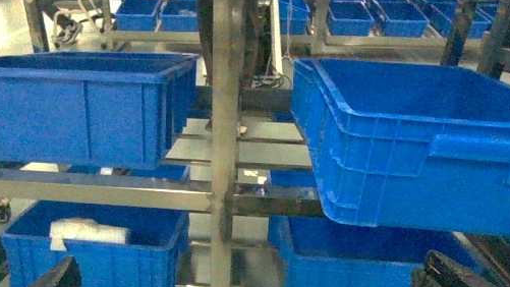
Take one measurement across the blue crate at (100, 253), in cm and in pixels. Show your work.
Physical size ~ 40.7 cm
Endpoints: (4, 246), (177, 259)
Apparent size = sqrt((177 - 4)**2 + (259 - 246)**2) = 173 px
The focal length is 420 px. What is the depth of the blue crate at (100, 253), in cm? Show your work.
Distance from the camera = focal length * physical size / apparent size = 420 * 40.7 / 173 = 98.8 cm
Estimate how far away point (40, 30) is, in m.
1.304
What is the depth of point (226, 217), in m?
0.716
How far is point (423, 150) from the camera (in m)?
0.518
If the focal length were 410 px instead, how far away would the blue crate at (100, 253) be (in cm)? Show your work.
Distance from the camera = focal length * physical size / apparent size = 410 * 40.7 / 173 = 96.5 cm
